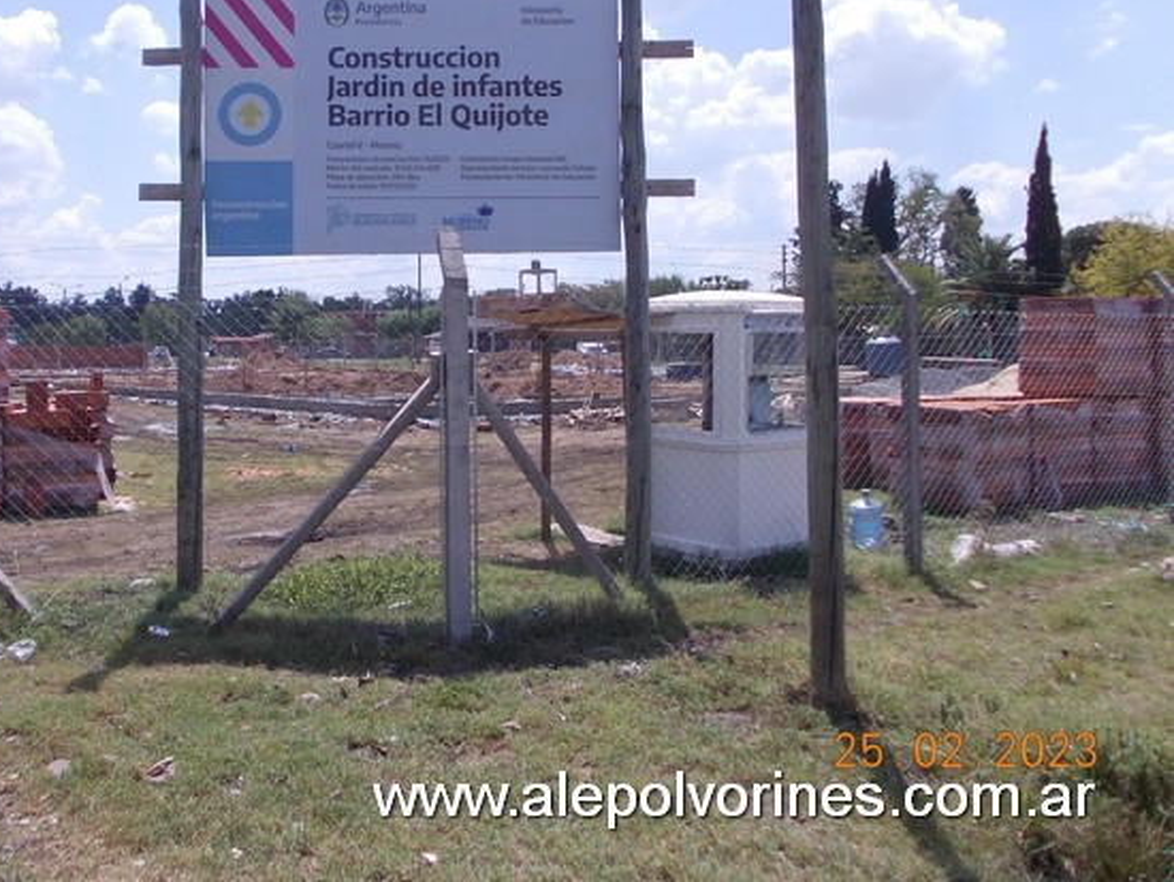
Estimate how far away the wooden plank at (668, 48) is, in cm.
834.4
